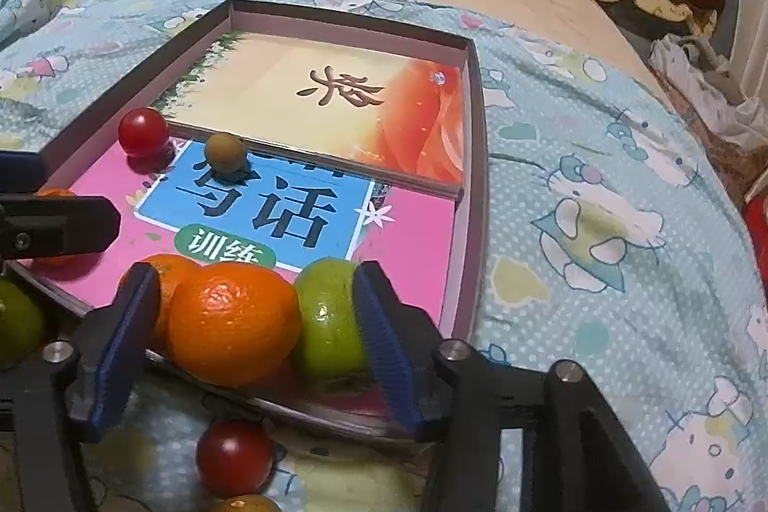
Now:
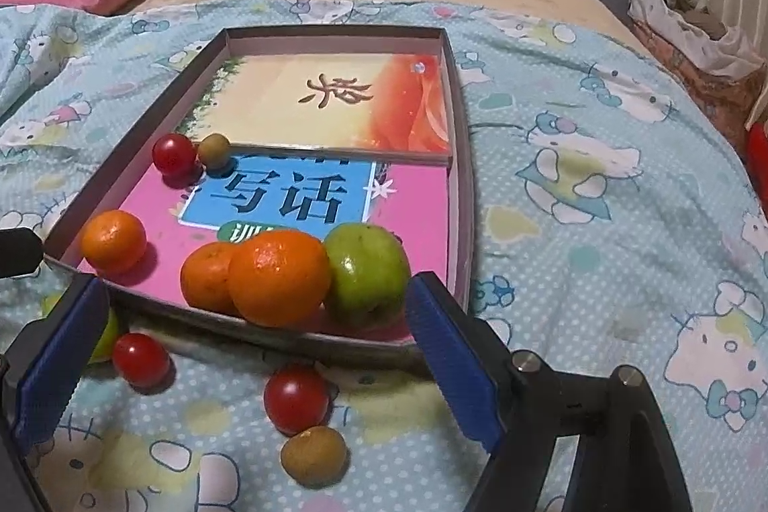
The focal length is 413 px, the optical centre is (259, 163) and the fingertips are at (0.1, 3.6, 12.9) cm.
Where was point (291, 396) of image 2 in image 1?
[229, 454]
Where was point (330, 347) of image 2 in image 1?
[283, 415]
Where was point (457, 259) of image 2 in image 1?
[455, 315]
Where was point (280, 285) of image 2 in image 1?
[230, 342]
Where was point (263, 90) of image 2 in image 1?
[259, 74]
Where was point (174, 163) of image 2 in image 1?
[142, 143]
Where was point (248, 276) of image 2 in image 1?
[191, 323]
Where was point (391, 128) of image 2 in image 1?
[399, 143]
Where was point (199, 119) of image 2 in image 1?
[181, 96]
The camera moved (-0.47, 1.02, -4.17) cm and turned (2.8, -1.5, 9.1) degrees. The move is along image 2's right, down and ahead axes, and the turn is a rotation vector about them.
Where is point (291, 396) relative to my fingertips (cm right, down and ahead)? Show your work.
Same point in image 1: (229, 454)
Lens distortion: too large to triangulate
Estimated depth ≈ 15.4 cm
Right of the camera ≈ 1.4 cm
Down from the camera ≈ 9.8 cm
Offset = (right, down, depth) - fingertips = (1.4, 9.8, 15.4) - (0.1, 3.6, 12.9) = (1.3, 6.2, 2.5) cm
If I closed now, would that point be between the fingertips? no
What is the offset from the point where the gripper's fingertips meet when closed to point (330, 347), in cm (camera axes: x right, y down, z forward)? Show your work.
Same point in image 1: (283, 415)
Lens distortion: too large to triangulate
Estimated depth ≈ 15.2 cm
Right of the camera ≈ 2.8 cm
Down from the camera ≈ 7.4 cm
Offset = (right, down, depth) - fingertips = (2.8, 7.4, 15.2) - (0.1, 3.6, 12.9) = (2.7, 3.8, 2.3) cm
If I closed now, would that point be between the fingertips? no
